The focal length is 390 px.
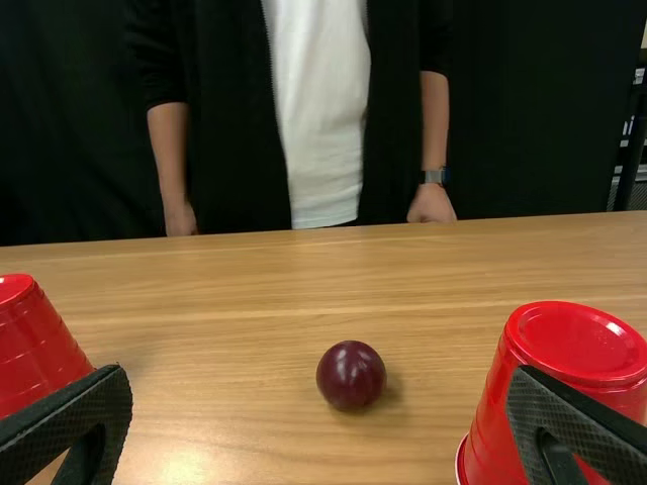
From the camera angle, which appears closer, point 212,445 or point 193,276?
point 212,445

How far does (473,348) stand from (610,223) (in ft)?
1.19

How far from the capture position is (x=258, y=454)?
275 millimetres

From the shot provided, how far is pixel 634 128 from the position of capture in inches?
32.48

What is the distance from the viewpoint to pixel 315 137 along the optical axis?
626 mm

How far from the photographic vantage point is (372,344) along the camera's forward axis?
14.57 inches

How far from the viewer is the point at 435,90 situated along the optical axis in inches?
26.97

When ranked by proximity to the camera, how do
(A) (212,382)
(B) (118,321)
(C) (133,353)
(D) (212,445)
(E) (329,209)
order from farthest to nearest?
(E) (329,209) → (B) (118,321) → (C) (133,353) → (A) (212,382) → (D) (212,445)

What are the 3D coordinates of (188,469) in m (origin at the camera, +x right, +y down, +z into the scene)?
(-0.089, 0.156, 0.268)

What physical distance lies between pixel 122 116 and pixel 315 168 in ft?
1.30

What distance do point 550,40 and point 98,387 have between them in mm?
896

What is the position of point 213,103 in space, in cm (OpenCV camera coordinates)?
(-15.7, -21.5, 59.7)

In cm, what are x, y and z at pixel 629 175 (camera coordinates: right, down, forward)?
(69.0, -15.3, 85.6)

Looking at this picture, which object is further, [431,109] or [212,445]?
[431,109]

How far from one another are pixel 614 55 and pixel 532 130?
7.31 inches

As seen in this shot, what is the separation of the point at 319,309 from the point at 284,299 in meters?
0.05

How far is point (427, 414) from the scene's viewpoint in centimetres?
29.1

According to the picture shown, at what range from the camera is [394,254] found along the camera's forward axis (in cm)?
52.9

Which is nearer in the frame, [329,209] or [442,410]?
[442,410]

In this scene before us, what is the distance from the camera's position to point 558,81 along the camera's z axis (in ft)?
2.45

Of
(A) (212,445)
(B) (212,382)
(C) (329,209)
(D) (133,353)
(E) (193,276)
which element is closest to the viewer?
(A) (212,445)

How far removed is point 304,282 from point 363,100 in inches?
12.47

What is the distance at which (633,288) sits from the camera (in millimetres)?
409
